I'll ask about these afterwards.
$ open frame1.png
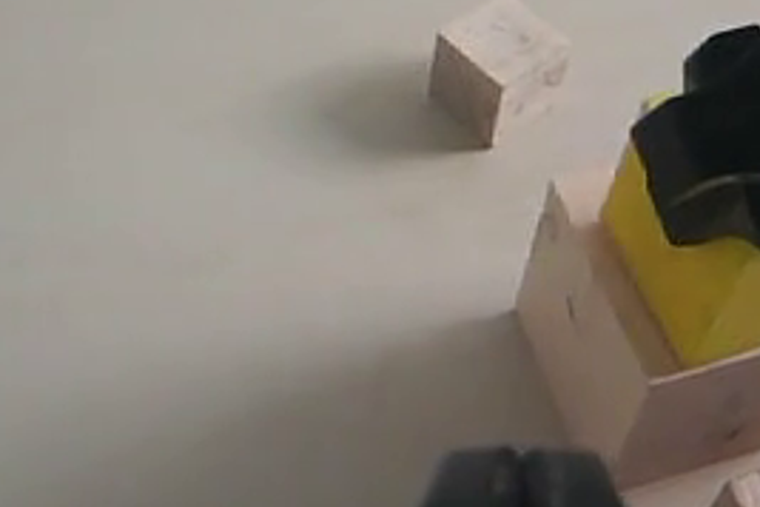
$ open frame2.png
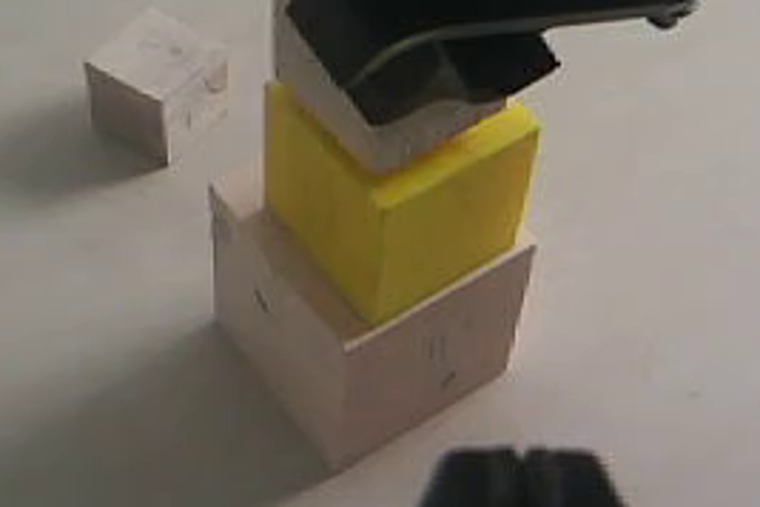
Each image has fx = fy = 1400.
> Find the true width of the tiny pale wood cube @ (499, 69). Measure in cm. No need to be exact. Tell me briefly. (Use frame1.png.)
Approximately 5 cm.
